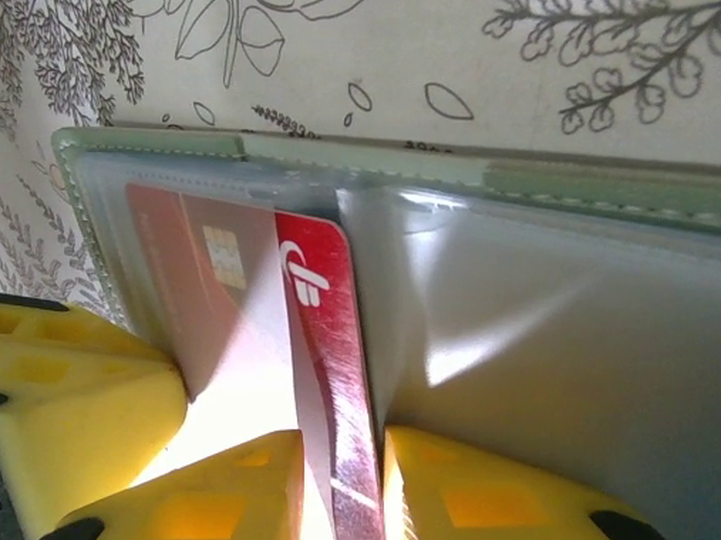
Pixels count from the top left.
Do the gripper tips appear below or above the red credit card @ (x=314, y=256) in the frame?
The gripper tips appear below the red credit card @ (x=314, y=256) in the frame.
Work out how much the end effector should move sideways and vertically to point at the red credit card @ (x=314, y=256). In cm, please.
Approximately 0.4 centimeters to the left and 3.6 centimeters up.
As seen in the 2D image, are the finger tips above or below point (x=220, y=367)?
In the 2D image, the finger tips are below point (x=220, y=367).
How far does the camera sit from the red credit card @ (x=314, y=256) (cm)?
About 8.0 centimeters from the camera.
